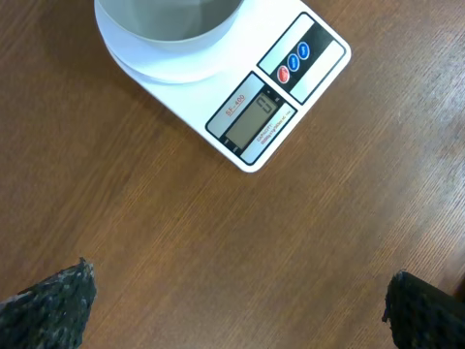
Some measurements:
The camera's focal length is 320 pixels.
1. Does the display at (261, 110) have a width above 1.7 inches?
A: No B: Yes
A
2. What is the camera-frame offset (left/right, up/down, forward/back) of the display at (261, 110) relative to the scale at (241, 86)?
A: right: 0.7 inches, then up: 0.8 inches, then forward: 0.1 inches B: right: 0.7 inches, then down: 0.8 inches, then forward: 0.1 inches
B
